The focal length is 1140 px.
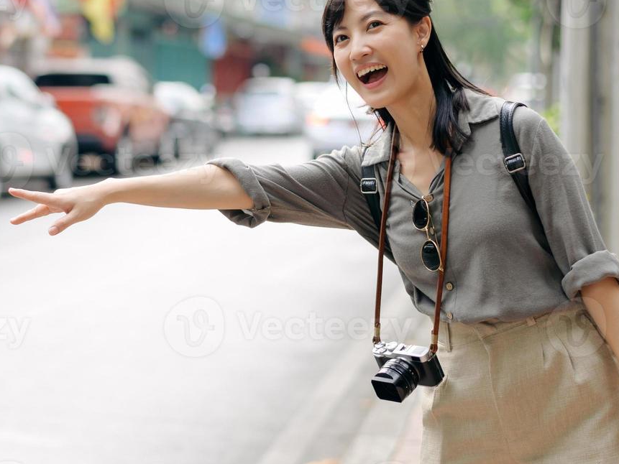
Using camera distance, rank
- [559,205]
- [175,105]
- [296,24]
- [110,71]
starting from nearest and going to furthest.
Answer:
1. [559,205]
2. [110,71]
3. [175,105]
4. [296,24]

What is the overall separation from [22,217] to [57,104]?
54.7 feet

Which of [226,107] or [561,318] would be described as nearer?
[561,318]

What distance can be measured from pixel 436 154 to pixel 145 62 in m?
30.9

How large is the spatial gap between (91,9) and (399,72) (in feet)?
72.6

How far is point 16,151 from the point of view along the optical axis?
49.3 ft

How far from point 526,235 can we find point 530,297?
0.12 m

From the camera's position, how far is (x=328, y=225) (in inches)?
103

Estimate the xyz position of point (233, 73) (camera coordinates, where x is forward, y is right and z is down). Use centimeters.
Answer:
(4223, -283, -590)

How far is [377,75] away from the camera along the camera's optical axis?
2.30m

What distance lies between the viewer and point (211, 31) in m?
34.0

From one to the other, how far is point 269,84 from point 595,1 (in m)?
27.7

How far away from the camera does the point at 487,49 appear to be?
4346 centimetres

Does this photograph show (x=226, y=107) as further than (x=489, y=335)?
Yes

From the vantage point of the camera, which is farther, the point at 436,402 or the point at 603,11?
the point at 603,11

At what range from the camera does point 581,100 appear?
5.55 m

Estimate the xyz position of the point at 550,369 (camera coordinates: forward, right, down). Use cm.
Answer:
(228, 47, 27)

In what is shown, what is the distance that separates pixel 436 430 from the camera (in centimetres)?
240

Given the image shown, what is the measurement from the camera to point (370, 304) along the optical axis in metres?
8.58

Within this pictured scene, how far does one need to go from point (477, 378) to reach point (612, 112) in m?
3.43

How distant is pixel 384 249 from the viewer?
8.04ft

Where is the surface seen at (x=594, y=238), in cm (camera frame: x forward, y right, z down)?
(222, 54, 1)

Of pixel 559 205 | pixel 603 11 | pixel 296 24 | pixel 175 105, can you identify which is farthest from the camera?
pixel 296 24
